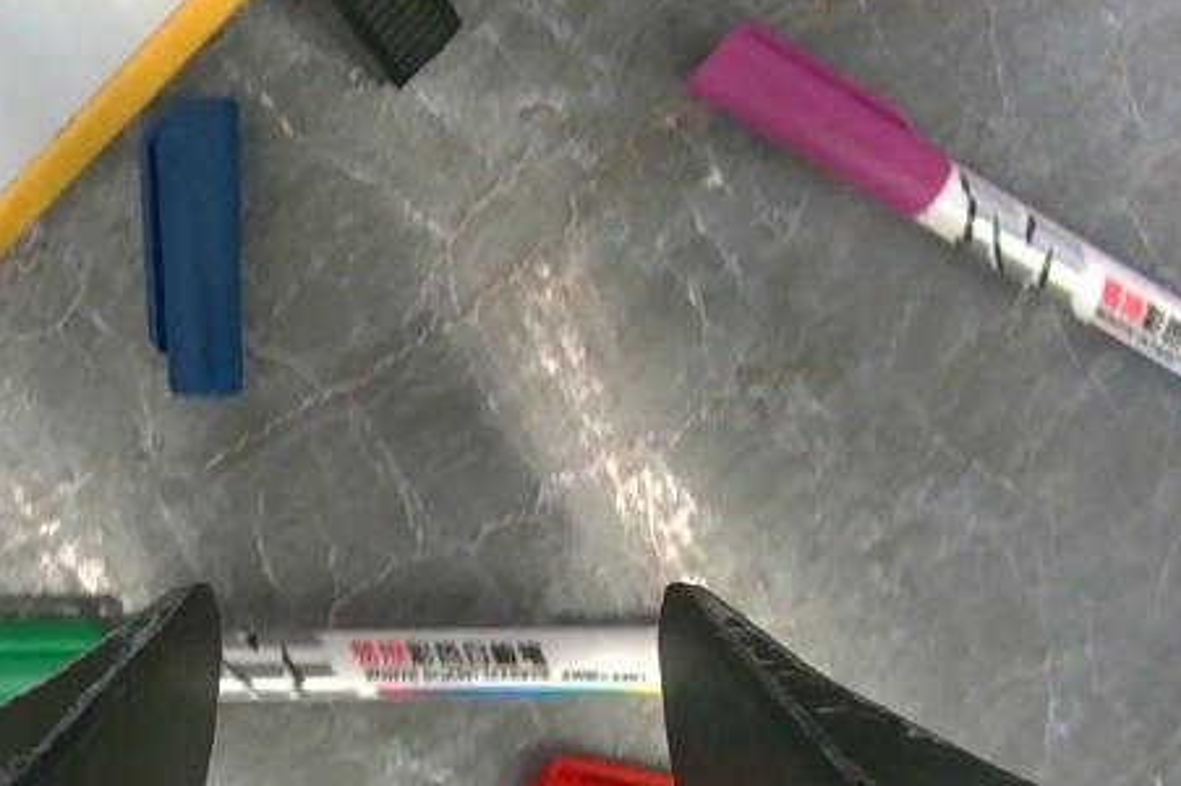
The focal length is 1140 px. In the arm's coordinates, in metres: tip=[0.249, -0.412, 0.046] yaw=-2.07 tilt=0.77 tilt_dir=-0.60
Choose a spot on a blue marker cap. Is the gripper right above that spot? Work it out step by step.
Blue marker cap: at (194, 152)
Going straight down, the gripper lands at: (422, 567)
Error right in the image: about -0.033 m
Error up in the image: about 0.062 m
Image right, in the arm's axes = (cos(yaw), sin(yaw)) = (cos(-2.07), sin(-2.07)) = (-0.479, -0.878)
Image up, in the arm's axes = (-sin(yaw), cos(yaw)) = (0.878, -0.479)
Move = error right * image right + error up * image up = -0.033 * (-0.479, -0.878) + 0.062 * (0.878, -0.479) = (0.070, -0.001) m
New position = tip + move = (0.249, -0.412) + (0.070, -0.001) = (0.319, -0.413) m
Length of the move = sqrt(0.070^2 + (-0.001)^2) = 0.070 m
Lined up (within 0.02 m)? 0.070 >= 0.02, so no
